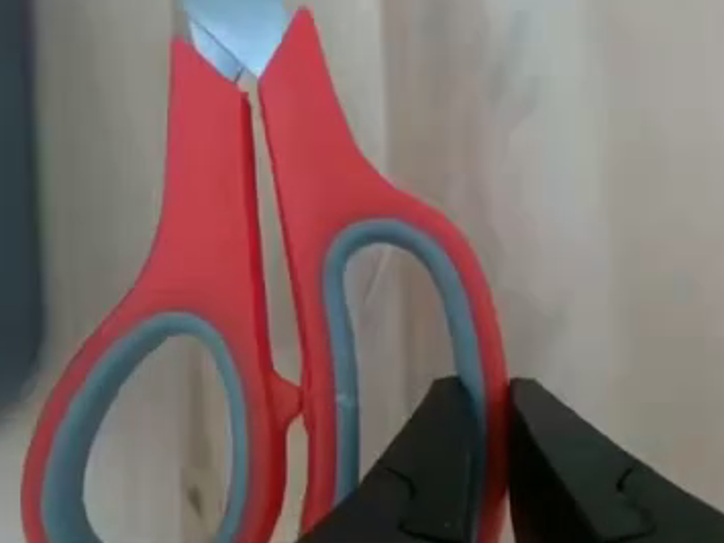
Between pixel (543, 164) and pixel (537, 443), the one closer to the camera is pixel (537, 443).
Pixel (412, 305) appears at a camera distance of 13 cm.
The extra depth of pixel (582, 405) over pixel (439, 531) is 7 cm.
